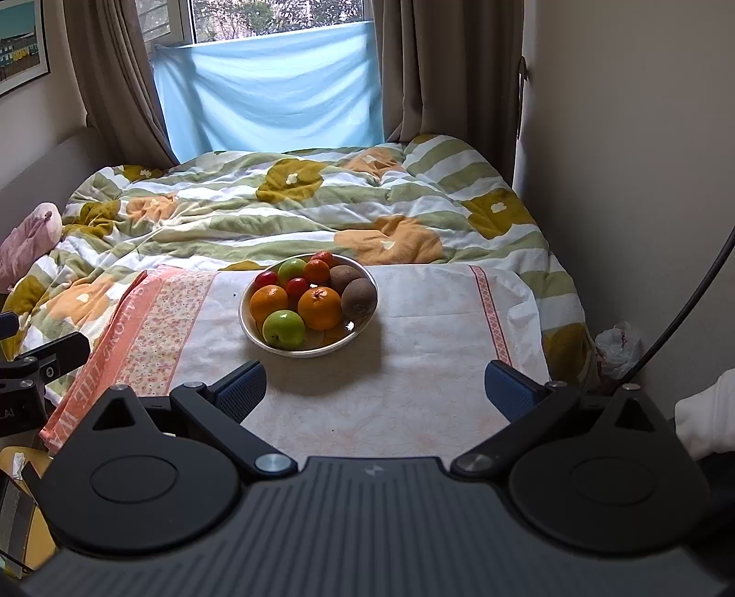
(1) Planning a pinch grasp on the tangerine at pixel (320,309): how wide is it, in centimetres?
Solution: 6
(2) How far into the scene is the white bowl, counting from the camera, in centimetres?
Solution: 46
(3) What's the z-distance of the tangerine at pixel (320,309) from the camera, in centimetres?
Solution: 44
